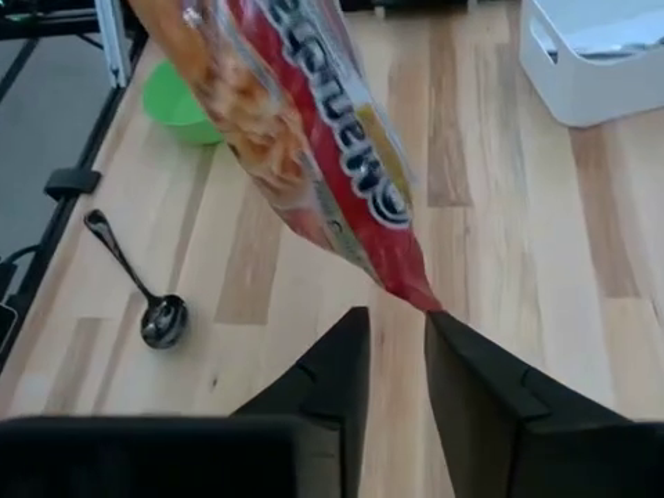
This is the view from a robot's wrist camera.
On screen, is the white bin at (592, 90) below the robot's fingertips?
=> no
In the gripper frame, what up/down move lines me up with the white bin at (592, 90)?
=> up by 5.2 centimeters
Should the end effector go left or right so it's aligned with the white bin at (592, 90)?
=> right
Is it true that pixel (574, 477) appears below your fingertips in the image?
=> yes
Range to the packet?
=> 9.8 centimeters
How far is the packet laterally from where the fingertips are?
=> left by 3.2 centimeters
